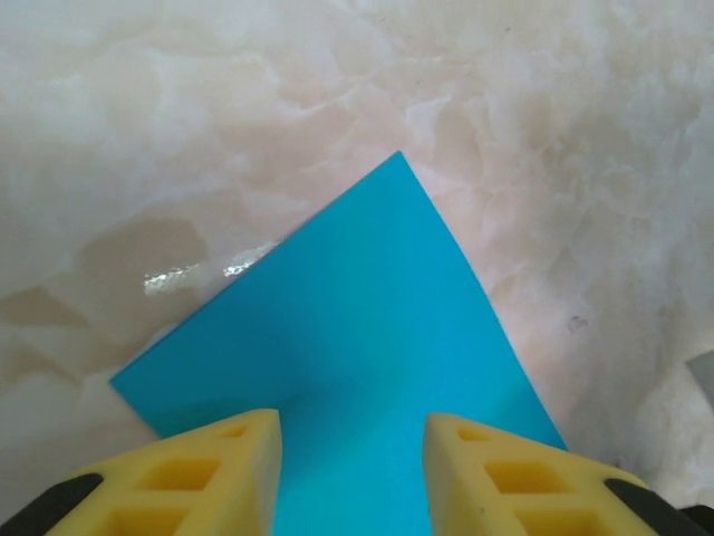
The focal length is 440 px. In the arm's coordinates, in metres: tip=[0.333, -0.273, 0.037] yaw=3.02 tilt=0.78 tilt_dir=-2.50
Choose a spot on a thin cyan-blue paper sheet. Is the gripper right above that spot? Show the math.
Thin cyan-blue paper sheet: pixel (360, 329)
Spot straight below the gripper: (306, 411)
Offset right in the picture ≈ 0.016 m
Offset up in the picture ≈ 0.019 m
Picture right, in the arm's axes = (cos(yaw), sin(yaw)) = (cos(3.02), sin(3.02)) = (-0.993, 0.121)
Picture up, in the arm's axes = (-sin(yaw), cos(yaw)) = (-0.121, -0.993)
Move = offset right * picture right + offset up * picture up = 0.016 * (-0.993, 0.121) + 0.019 * (-0.121, -0.993) = (-0.018, -0.017) m
New position = tip + move = (0.333, -0.273) + (-0.018, -0.017) = (0.315, -0.290) m
Distance to move = sqrt((-0.018)^2 + (-0.017)^2) = 0.025 m
Lined up (within 0.02 m)? 0.025 >= 0.02, so no
